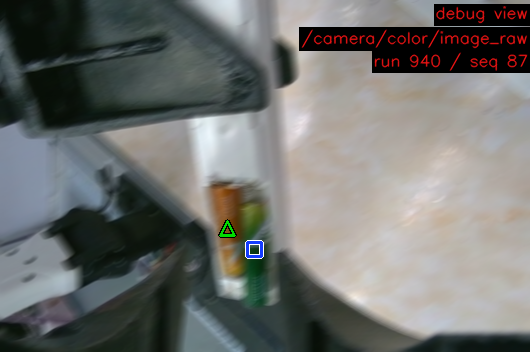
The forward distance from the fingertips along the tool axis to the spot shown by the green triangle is 9 mm.
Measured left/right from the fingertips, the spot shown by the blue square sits 10 mm right.
